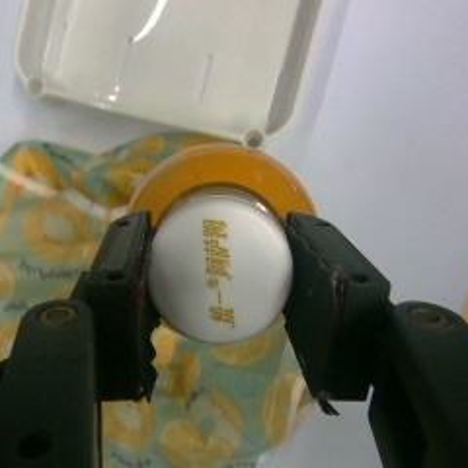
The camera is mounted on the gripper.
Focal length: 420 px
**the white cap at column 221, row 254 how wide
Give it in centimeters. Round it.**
The white cap at column 221, row 254 has a width of 3 cm.

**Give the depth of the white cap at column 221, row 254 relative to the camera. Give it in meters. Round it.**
Along the camera's viewing axis, the white cap at column 221, row 254 is 0.09 m out.

